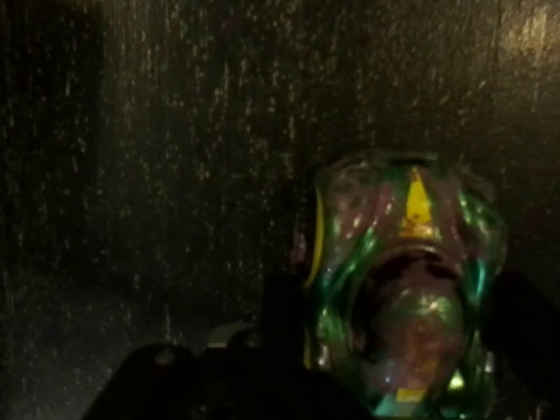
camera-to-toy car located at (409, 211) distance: 15.1 centimetres
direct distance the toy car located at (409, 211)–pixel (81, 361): 11.4 centimetres
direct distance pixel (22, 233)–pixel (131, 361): 8.0 centimetres
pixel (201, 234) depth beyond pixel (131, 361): 6.2 centimetres
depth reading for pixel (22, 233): 17.2 centimetres
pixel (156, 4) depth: 16.6 centimetres
